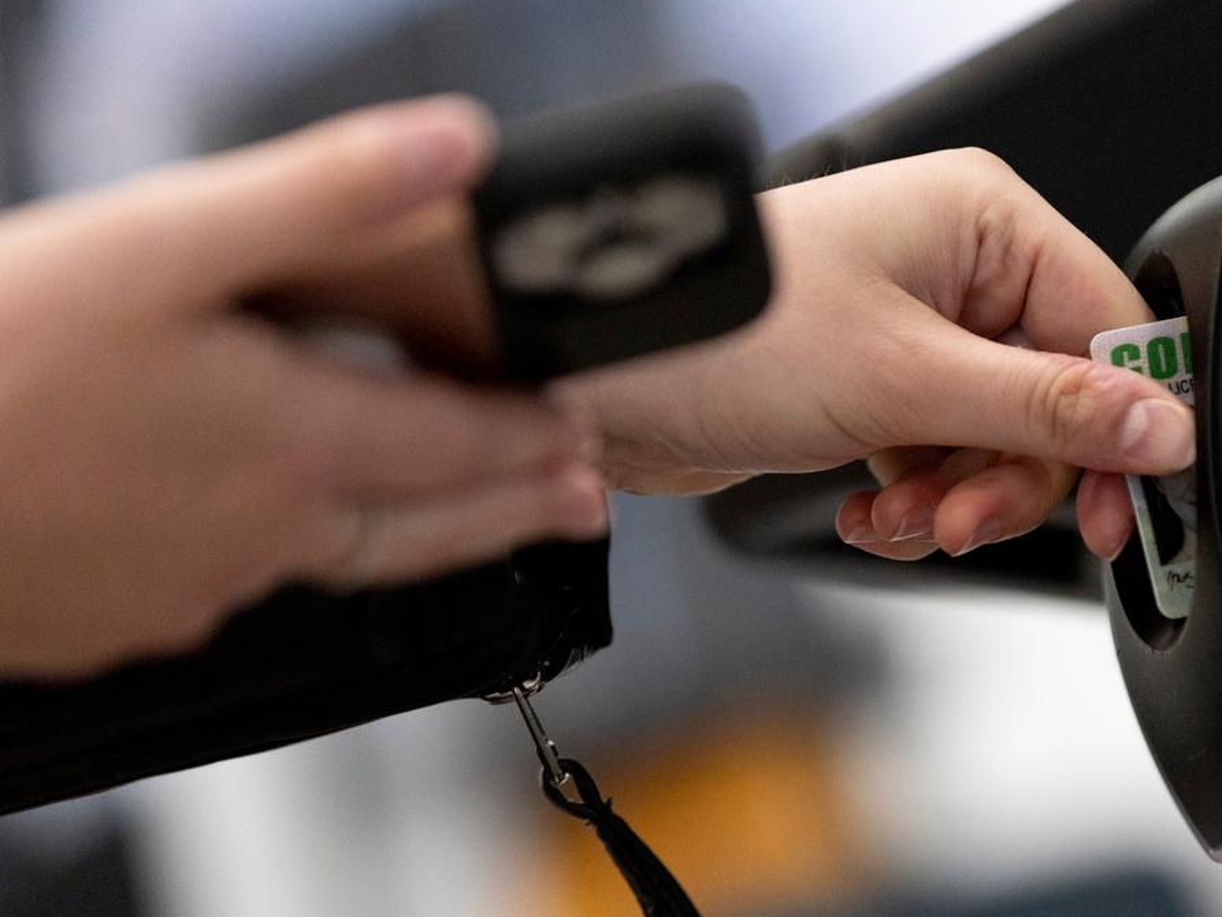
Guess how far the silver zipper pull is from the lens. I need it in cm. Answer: about 42 centimetres
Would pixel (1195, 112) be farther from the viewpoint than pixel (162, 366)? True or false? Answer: true
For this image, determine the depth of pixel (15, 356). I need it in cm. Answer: about 28 centimetres
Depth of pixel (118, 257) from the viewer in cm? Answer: about 27 centimetres
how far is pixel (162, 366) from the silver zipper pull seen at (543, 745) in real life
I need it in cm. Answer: about 16 centimetres
